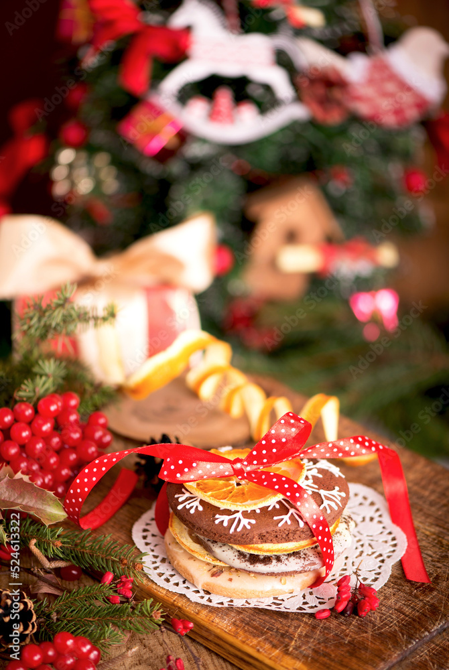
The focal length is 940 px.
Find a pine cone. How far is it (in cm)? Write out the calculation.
Position in the image: (153, 463)
Endpoints: (145, 484), (164, 433)
Size in pixels = √((164 − 145)² + (484 − 433)²) = 54 px
True size ≈ 2.9 cm
Depth = focal length × true size ÷ size in pixels = 940 × 2.9 ÷ 54 = 50.5 cm
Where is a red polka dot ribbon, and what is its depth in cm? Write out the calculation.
Position in the image: (257, 474)
Endpoints: (80, 474), (407, 492)
Size in pixels = √((407 − 80)² + (492 − 474)²) = 327 px
True size ≈ 15.3 cm
Depth = focal length × true size ÷ size in pixels = 940 × 15.3 ÷ 327 = 44.0 cm
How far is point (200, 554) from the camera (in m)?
0.426
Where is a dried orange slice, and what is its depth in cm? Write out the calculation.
Position in the image: (242, 488)
Endpoints: (190, 492), (304, 473)
Size in pixels = √((304 − 190)² + (492 − 473)²) = 116 px
True size ≈ 5.3 cm
Depth = focal length × true size ÷ size in pixels = 940 × 5.3 ÷ 116 = 42.9 cm
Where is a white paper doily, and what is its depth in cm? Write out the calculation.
Position in the image: (364, 548)
Endpoints: (149, 574), (406, 544)
Size in pixels = √((406 − 149)² + (574 − 544)²) = 259 px
True size ≈ 12.4 cm
Depth = focal length × true size ÷ size in pixels = 940 × 12.4 ÷ 259 = 45.0 cm
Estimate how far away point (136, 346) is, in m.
0.599
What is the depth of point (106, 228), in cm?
72.9
